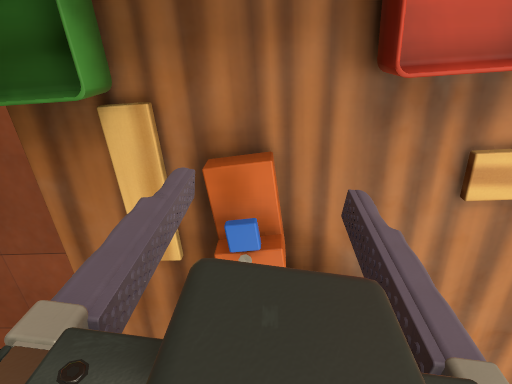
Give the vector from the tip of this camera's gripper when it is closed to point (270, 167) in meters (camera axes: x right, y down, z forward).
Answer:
(0.005, -0.021, 0.087)

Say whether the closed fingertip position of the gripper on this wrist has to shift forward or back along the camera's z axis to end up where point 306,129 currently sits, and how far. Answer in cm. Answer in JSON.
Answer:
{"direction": "forward", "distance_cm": 9.8}

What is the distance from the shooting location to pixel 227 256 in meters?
0.27

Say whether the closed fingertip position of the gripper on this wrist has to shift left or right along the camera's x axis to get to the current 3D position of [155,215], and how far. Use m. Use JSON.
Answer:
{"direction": "left", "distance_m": 0.046}

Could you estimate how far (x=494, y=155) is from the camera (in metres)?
0.26

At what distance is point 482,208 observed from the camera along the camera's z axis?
11.36 inches

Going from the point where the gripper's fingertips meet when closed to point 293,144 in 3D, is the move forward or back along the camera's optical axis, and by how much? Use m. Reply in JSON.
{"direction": "forward", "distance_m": 0.104}

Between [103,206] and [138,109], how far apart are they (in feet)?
0.37

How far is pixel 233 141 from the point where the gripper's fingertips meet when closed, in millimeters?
119

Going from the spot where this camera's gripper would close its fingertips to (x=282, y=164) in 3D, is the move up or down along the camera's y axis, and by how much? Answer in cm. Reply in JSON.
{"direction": "up", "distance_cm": 2.5}

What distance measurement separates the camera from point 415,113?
0.838 feet

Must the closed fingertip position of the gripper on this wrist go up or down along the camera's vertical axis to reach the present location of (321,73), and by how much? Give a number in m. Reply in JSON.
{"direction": "up", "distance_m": 0.094}

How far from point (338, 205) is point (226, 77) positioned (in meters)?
0.15

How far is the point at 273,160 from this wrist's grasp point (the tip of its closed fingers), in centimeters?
10.3

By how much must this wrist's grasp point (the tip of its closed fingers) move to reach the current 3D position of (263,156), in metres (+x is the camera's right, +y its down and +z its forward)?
(-0.001, -0.031, 0.097)

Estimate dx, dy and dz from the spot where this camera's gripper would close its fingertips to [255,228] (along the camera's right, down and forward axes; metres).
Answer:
(-0.008, 0.028, 0.074)

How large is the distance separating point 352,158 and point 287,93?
0.08 meters

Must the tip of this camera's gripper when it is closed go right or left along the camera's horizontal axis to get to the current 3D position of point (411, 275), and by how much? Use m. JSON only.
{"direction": "right", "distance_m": 0.044}

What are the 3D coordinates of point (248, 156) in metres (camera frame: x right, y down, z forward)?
(-0.007, -0.031, 0.271)

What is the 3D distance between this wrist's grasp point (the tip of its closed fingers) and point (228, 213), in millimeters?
114
